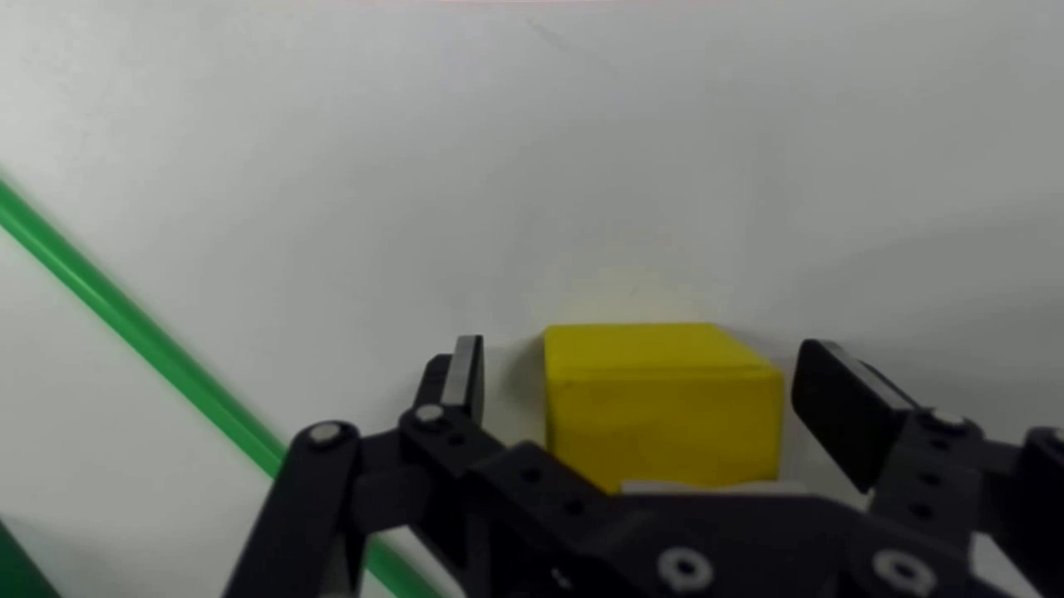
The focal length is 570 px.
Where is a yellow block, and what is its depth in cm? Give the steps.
Position in the image: (661, 423)
Endpoints: (545, 408), (783, 405)
Span in pixels = √((783 - 545)² + (408 - 405)²) = 238 px
Actual span ≈ 5.4 cm
Distance from the camera = focal length × actual span / span in pixels = 570 × 5.4 / 238 = 12.9 cm
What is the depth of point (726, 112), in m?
0.158
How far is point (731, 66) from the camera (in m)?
0.156
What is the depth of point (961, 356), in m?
0.167
